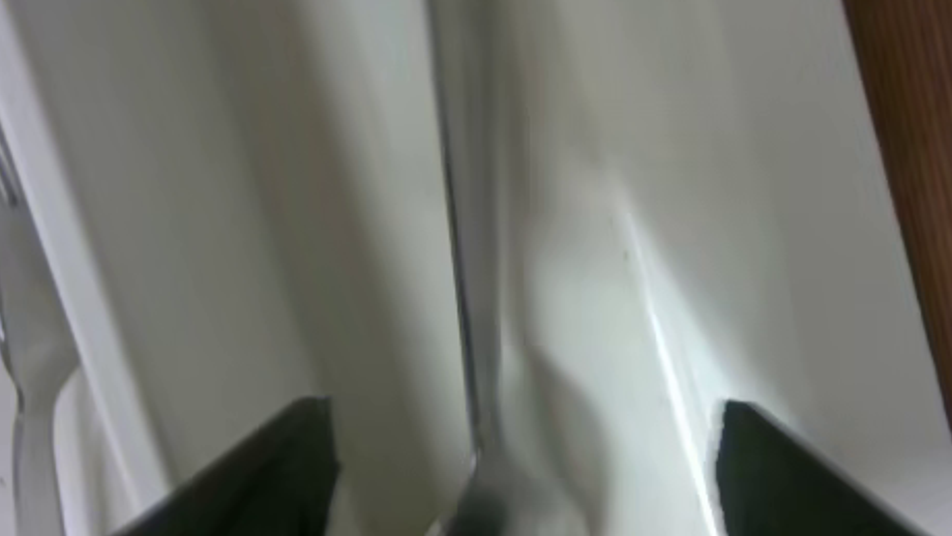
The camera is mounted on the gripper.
Which is nearer to the fingertips of the gripper, the spoon seen at x=516, y=522 or the fork seen at x=38, y=352?
Answer:
the spoon
